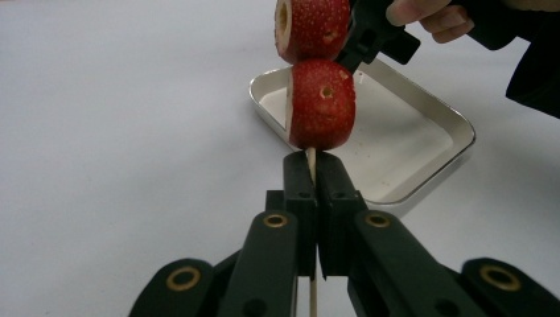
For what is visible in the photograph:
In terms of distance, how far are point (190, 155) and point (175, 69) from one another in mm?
107

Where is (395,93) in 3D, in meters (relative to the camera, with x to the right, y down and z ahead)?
(0.113, -0.064, 0.280)

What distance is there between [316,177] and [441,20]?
0.16 metres

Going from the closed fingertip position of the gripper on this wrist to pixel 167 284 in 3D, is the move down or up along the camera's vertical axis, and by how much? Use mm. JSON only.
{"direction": "down", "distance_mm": 16}

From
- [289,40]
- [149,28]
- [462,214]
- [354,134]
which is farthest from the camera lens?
[149,28]

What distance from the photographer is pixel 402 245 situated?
0.195 feet

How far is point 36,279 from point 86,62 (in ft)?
0.63

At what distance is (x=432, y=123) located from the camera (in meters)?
0.26

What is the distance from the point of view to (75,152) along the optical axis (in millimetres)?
188

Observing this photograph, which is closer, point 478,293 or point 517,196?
point 478,293

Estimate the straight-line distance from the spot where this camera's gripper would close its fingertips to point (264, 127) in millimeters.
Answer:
120

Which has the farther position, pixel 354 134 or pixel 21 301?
pixel 354 134

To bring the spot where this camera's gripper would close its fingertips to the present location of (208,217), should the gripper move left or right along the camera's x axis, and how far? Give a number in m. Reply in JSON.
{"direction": "left", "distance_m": 0.052}

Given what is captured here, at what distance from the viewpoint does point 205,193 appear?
181 mm

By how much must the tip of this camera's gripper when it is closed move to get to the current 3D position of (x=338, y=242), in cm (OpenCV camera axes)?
(0.6, 1.5, -3.8)

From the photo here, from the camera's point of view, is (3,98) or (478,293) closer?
(478,293)

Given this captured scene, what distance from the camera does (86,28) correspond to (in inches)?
11.32

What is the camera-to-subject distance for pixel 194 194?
0.18 meters

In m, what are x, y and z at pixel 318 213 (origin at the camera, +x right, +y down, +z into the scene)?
(0.011, 0.016, 0.085)

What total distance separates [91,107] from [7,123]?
0.05 metres

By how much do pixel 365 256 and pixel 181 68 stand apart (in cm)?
25.4

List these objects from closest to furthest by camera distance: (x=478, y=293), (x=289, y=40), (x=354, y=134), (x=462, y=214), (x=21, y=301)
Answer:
(x=478, y=293), (x=289, y=40), (x=21, y=301), (x=462, y=214), (x=354, y=134)

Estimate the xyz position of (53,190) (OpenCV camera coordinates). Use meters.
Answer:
(-0.134, 0.019, 0.167)

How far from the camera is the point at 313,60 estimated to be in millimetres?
89

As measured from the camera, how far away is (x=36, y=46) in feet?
0.84

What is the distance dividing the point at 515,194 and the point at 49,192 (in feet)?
1.05

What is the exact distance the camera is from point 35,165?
17.7cm
